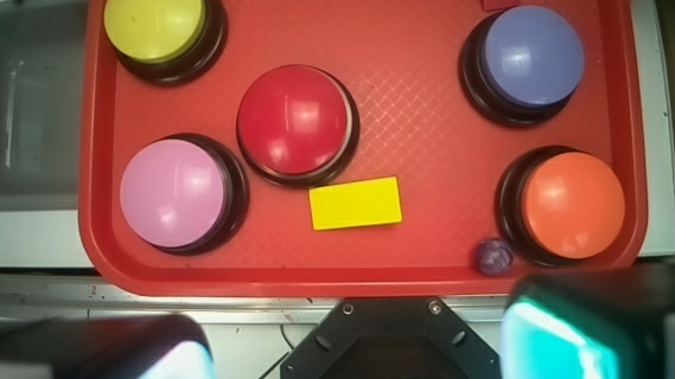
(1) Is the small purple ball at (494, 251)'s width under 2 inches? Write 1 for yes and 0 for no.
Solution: 1
